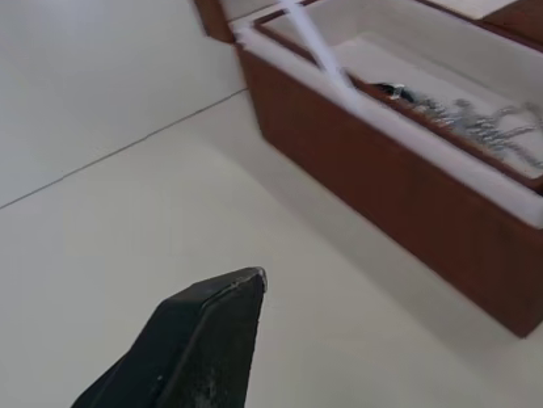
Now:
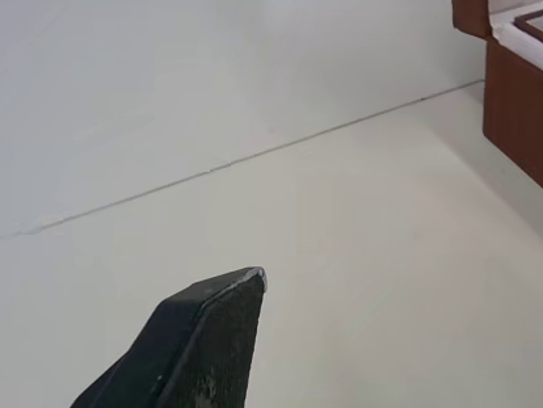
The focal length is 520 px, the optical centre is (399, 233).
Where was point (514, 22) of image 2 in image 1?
[254, 26]
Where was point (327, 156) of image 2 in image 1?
[100, 187]
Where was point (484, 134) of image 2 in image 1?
[261, 137]
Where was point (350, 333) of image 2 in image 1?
hidden
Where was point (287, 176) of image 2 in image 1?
[57, 215]
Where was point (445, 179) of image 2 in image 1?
[223, 189]
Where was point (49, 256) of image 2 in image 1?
out of view
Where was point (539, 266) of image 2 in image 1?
[313, 261]
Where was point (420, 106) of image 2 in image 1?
[198, 118]
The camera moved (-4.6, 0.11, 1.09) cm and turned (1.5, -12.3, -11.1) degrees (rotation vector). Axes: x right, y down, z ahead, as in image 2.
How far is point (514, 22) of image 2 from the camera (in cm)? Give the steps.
Same point in image 1: (254, 26)
Lens distortion: small
With the camera's turn undone = (254, 26) rotated by (-1.5, 12.3, 11.1) degrees = (409, 34)
Disparity in x = 409 − 514 = -105 px
Pixels from centre = 409 − 399 = 10 px
Depth = (focal length × move right − pixels from centre × move ahead) / disparity = (520 × (-4.6) − 10 × 1.09) / (-105) = (-2392 − 10.9) / (-105) = -2402.9 / (-105) = 22.9 cm
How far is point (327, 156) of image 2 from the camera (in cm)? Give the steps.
Same point in image 1: (100, 187)
Lens distortion: small
With the camera's turn undone = (100, 187) rotated by (-1.5, 12.3, 11.1) degrees = (245, 163)
Disparity in x = 245 − 327 = -82 px
Pixels from centre = 245 − 399 = -154 px
Depth = (focal length × move right − pixels from centre × move ahead) / disparity = (520 × (-4.6) − (-154) × 1.09) / (-82) = (-2392 − (-167.86)) / (-82) = -2224.14 / (-82) = 27.1 cm
